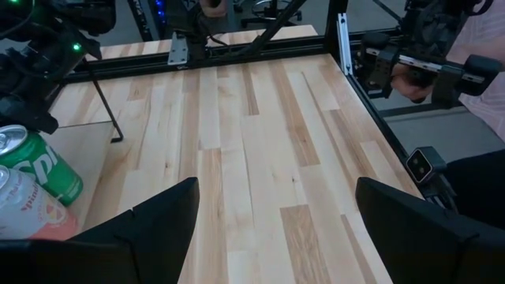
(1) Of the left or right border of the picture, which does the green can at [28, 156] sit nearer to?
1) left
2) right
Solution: 1
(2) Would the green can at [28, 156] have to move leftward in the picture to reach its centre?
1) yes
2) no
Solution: 2
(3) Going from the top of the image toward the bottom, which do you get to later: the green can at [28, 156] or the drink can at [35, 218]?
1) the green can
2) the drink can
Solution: 2
